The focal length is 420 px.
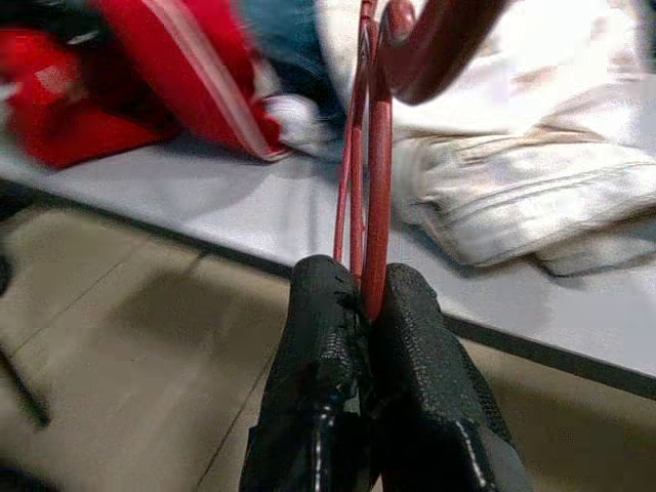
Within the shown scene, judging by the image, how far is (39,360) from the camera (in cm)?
92.0

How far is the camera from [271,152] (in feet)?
1.041

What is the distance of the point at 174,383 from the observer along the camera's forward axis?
90.7cm

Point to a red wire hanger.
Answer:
(378,205)

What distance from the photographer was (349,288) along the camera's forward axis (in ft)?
0.249

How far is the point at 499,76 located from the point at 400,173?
0.087 meters

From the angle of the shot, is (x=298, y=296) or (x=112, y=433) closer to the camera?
(x=298, y=296)

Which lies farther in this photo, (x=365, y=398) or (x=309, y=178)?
(x=309, y=178)

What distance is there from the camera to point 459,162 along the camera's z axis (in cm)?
22.6

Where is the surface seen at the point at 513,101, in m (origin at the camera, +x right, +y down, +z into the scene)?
(0.115, -0.086, 0.254)

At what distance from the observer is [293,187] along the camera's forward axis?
300 mm

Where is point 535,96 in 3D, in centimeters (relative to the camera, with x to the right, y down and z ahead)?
(13.5, -9.4, 26.6)

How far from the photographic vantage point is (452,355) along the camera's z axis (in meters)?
0.063

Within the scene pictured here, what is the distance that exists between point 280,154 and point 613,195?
21.9 centimetres

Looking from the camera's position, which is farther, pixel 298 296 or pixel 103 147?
pixel 103 147

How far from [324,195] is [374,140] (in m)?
0.223

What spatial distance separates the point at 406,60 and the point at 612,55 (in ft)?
1.108

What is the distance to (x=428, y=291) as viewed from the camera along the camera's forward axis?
78 millimetres
